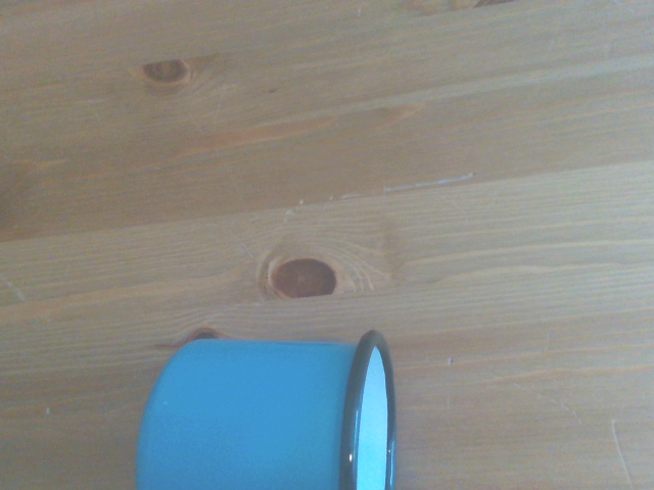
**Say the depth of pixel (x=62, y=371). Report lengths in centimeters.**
In camera coordinates, pixel (x=62, y=371) has a depth of 34.6 cm.

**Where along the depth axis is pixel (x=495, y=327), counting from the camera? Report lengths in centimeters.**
From the lens, pixel (x=495, y=327) is about 31.7 cm away.

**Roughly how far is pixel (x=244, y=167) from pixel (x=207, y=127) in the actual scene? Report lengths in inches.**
distance from pixel (x=244, y=167) to pixel (x=207, y=127) is roughly 1.5 in

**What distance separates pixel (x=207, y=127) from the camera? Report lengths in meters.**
The depth of pixel (x=207, y=127) is 0.376 m.

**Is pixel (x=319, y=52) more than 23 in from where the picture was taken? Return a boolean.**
False

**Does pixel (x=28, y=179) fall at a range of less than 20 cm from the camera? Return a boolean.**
False

